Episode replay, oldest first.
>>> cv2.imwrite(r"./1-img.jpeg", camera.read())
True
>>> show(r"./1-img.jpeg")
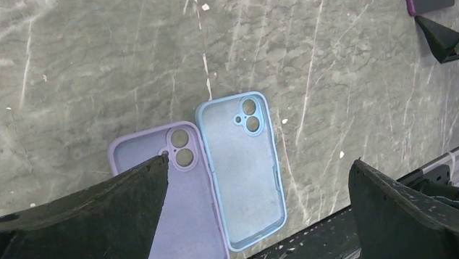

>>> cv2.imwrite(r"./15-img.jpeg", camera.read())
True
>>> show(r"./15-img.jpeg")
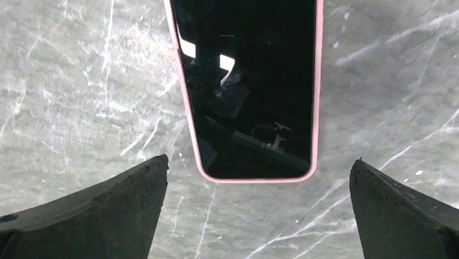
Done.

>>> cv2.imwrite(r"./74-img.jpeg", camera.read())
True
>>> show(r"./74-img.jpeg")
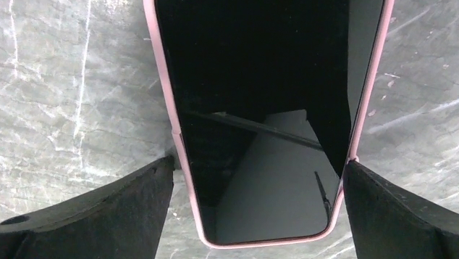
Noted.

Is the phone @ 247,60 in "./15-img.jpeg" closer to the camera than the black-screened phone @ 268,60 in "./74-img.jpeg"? no
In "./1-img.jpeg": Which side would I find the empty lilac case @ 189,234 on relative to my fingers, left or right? left
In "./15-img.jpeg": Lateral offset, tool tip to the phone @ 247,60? left: 0.007 m
